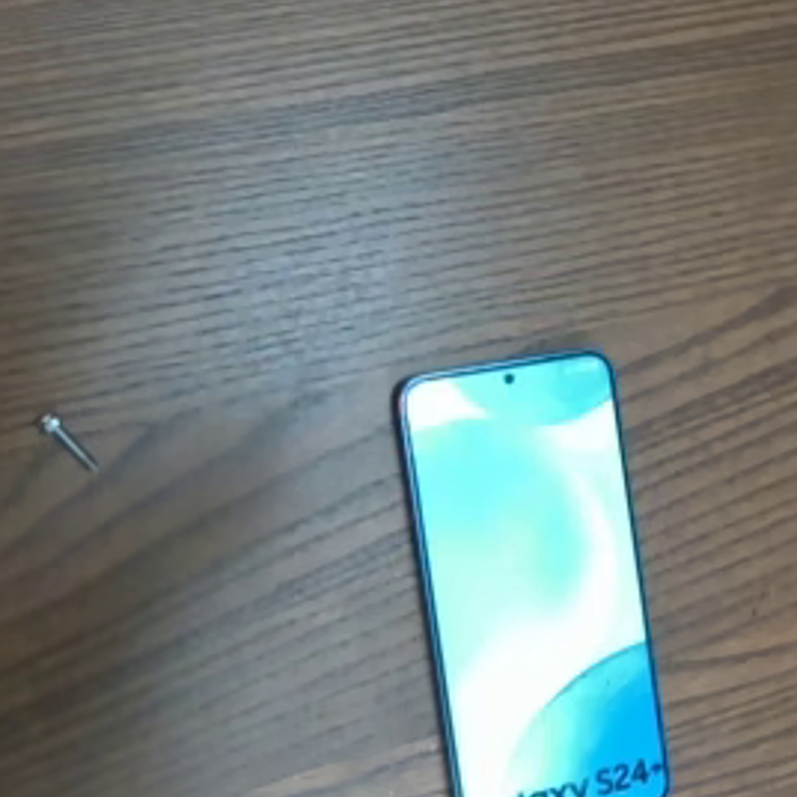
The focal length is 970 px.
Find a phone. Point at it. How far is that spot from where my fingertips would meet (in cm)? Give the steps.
Where the fingertips would meet: pixel (382, 685), depth ≈ 9.5 cm
Phone: pixel (512, 426), depth ≈ 31.6 cm
Forward = object depth − fingertip depth = 31.6 − 9.5 = 22.1 cm
Right of the fingertips ≈ 4.0 cm
Down from the fingertips ≈ -0.7 cm
Distance = √(forward² + right² + down²) = √(22.1² + 4.0² + (-0.7)²) = 22.5 cm
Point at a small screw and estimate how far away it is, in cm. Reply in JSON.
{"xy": [49, 420], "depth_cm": 29.0}
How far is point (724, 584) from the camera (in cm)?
34.4
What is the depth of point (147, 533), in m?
0.296
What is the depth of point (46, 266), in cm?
29.1
